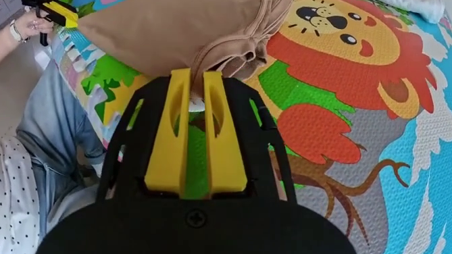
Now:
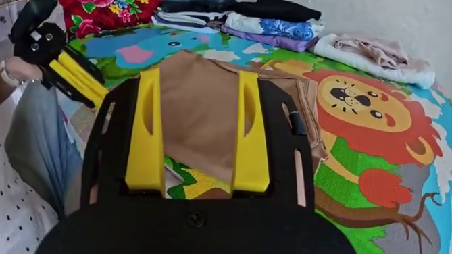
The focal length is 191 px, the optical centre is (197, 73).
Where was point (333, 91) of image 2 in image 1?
[301, 10]
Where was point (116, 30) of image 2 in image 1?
out of view
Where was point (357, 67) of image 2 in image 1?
out of view
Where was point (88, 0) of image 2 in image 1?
out of view
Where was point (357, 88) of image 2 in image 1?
[336, 8]
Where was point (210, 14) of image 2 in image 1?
out of view
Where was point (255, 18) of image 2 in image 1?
out of view
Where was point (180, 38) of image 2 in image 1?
out of view
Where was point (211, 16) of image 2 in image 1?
out of view
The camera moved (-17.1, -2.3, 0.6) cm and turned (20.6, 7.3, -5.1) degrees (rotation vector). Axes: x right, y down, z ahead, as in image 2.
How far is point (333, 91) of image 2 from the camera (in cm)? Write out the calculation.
Match in image 1: (301, 10)
Lens distortion: too large to triangulate
Depth ≈ 42.8 cm
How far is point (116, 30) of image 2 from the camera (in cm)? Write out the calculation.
Match in image 1: out of view, so can't triangulate
Depth ≈ 96.3 cm
